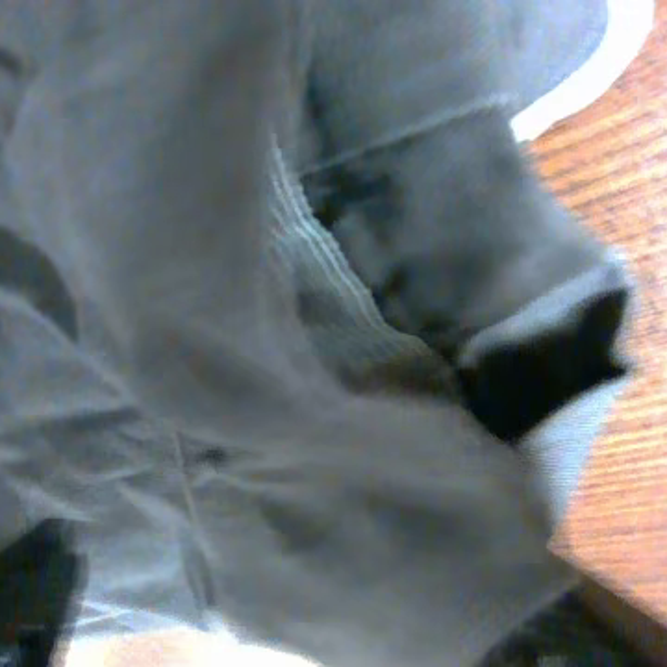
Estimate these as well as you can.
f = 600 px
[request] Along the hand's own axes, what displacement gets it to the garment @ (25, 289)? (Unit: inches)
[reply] left by 1.8; up by 1.3; forward by 1.1
